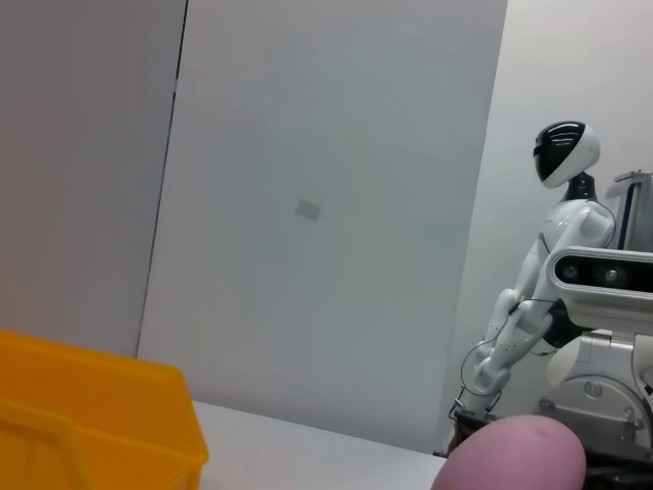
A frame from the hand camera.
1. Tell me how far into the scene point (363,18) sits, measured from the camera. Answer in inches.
30.9 inches
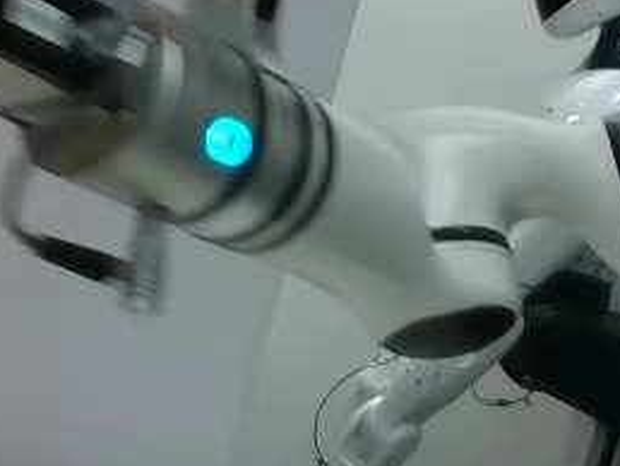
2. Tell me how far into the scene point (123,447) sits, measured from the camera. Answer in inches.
32.9 inches
